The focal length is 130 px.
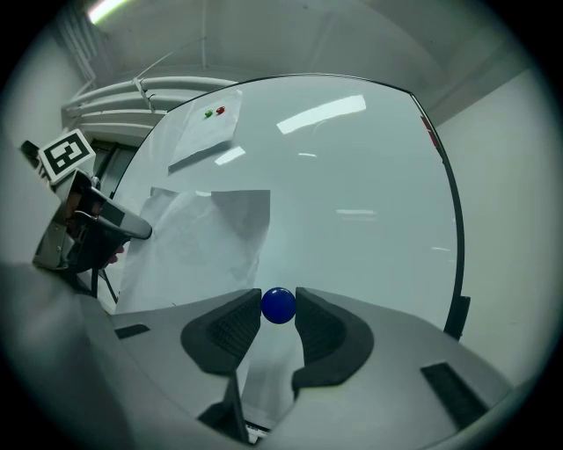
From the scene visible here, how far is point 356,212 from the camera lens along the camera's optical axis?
0.519 feet

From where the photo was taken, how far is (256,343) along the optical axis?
13.1 cm

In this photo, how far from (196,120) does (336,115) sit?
16.52 inches

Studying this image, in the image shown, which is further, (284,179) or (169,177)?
(169,177)

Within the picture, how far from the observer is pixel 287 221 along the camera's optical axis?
0.171 m

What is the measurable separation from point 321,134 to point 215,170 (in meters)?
0.208

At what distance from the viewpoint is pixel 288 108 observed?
0.248m

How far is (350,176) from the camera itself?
174 millimetres

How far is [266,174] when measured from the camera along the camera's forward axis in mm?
200

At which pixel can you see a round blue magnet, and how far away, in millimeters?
[279,305], 99 millimeters

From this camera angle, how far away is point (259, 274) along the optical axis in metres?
0.157

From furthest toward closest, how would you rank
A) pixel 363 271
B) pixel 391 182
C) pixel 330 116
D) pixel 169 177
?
pixel 169 177 > pixel 330 116 > pixel 391 182 > pixel 363 271

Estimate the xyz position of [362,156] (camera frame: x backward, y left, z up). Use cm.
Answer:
(-18.0, -13.0, 10.7)

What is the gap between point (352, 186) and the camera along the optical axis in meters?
0.169

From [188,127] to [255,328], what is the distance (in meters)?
0.534

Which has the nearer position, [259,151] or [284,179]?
[284,179]

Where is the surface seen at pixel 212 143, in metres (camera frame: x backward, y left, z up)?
(-0.244, 0.150, 0.171)

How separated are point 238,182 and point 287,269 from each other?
0.154m

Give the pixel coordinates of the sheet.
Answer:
(203, 238)
